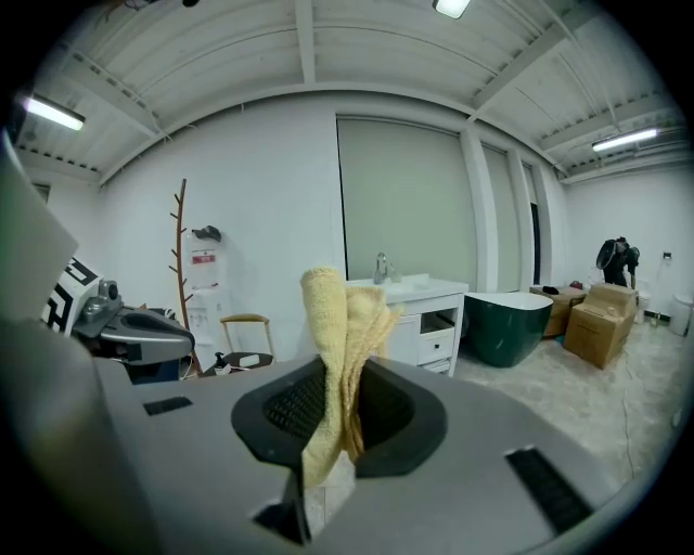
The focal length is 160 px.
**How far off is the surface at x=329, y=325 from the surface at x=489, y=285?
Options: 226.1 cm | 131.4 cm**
226.1 cm

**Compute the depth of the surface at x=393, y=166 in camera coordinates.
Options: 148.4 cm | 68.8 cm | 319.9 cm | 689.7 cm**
148.4 cm

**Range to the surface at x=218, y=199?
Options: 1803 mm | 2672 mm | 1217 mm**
1217 mm

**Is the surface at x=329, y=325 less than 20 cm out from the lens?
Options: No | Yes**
Yes

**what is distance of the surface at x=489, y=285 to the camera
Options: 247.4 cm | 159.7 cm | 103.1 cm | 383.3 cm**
159.7 cm

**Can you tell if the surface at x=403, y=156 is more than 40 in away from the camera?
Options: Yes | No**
Yes

